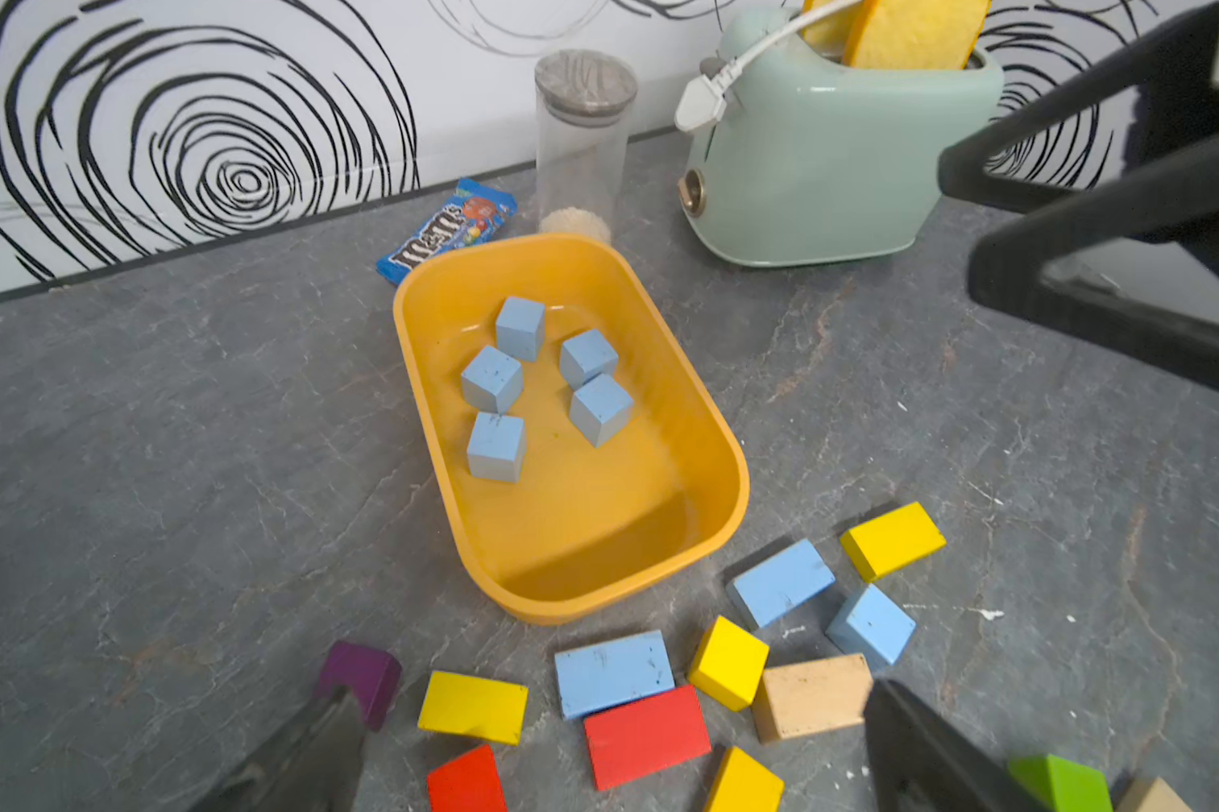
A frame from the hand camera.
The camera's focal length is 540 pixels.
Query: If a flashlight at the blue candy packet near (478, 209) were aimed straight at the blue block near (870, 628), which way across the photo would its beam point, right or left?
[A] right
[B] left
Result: [A]
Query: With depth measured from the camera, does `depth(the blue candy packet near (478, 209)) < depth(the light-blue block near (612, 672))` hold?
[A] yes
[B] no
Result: [B]
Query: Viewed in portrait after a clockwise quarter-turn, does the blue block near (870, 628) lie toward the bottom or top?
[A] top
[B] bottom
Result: [B]
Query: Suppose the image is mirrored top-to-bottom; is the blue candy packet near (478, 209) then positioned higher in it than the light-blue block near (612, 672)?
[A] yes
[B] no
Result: [B]
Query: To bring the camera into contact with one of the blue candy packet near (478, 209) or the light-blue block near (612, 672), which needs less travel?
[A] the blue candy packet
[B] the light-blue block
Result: [B]
